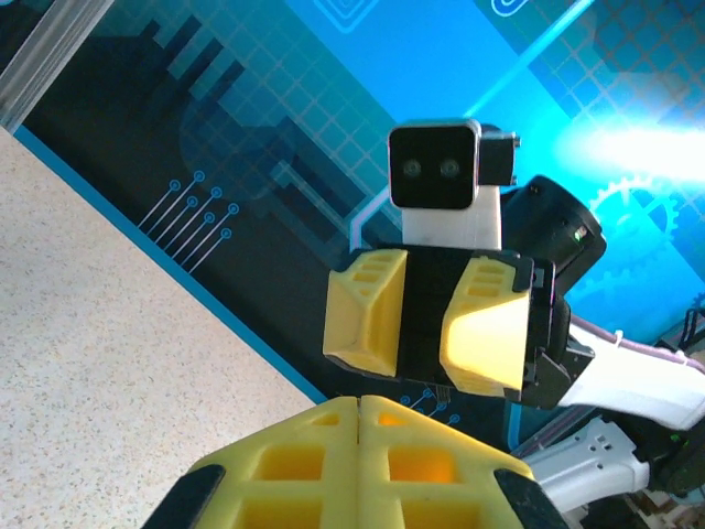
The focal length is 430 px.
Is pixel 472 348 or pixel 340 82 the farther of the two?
pixel 340 82

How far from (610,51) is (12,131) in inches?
35.40

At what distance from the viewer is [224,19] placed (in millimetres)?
621

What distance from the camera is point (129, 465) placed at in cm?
37.9

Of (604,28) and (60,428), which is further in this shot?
(604,28)

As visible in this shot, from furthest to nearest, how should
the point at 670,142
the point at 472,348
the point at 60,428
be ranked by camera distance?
the point at 670,142
the point at 60,428
the point at 472,348

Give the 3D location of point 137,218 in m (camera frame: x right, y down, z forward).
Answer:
(-0.353, -0.074, 0.699)

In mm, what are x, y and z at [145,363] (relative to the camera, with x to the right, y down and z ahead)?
(-235, 113, 485)

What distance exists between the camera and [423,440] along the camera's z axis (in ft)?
0.234

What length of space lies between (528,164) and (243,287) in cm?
49.8

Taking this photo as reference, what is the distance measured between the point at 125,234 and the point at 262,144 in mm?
257

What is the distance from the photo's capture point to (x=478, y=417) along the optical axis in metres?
0.771

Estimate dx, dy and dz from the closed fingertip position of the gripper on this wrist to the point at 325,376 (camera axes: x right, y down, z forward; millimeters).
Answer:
(-49, 165, 665)

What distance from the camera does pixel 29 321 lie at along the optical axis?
0.408 meters

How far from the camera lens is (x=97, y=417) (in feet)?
1.281

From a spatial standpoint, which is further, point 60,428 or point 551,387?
point 60,428

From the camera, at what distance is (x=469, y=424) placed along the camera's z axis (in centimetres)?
77.5

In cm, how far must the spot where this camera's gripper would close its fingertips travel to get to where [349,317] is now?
6.3

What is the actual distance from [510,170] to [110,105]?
0.670 meters

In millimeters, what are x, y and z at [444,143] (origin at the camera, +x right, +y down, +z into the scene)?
(43, -56, 202)

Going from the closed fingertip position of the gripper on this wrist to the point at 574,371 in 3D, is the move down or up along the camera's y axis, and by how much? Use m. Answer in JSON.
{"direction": "down", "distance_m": 0.045}

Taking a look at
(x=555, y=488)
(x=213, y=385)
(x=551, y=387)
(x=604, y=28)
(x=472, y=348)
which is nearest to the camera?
(x=472, y=348)

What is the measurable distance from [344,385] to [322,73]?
0.515 m

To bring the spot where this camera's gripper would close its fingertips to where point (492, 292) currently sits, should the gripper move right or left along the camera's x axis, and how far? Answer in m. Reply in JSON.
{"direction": "right", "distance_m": 0.049}

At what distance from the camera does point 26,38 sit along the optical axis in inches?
23.33

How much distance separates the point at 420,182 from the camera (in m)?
0.211

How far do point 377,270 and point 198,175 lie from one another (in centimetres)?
58.0
